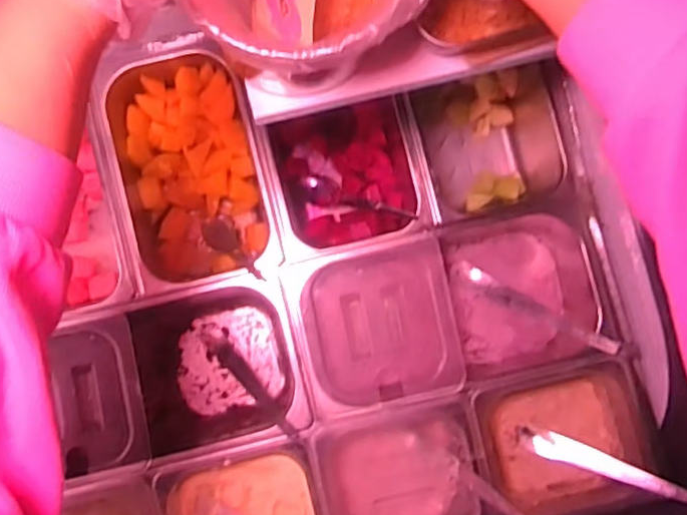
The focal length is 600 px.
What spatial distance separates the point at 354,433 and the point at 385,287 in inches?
6.26

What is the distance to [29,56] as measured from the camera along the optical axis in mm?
276

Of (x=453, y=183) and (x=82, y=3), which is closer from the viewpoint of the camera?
(x=82, y=3)

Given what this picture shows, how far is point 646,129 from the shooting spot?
0.858ft

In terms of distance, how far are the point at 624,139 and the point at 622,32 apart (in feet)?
0.147

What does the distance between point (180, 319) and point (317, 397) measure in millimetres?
200

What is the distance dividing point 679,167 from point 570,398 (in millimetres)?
497

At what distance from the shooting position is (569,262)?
71.5cm

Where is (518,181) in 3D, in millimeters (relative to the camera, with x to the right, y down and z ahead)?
(205, -89, 722)

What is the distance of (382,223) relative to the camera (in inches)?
28.14

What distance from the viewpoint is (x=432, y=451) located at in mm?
666

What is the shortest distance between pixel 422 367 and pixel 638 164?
0.428m

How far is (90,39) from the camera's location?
293 mm

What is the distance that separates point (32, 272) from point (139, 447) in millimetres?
398

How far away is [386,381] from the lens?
649mm

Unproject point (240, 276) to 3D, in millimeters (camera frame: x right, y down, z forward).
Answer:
(-111, 20, 639)

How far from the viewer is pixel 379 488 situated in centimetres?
66.5

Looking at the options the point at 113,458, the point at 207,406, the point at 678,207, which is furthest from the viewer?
the point at 207,406

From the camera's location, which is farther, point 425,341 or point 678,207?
point 425,341

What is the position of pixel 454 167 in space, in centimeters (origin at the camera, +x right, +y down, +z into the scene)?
(13.7, -11.0, 75.4)

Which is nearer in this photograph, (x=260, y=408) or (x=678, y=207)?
(x=678, y=207)

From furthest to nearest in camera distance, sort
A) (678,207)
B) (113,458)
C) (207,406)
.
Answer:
(207,406)
(113,458)
(678,207)

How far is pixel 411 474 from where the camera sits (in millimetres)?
666
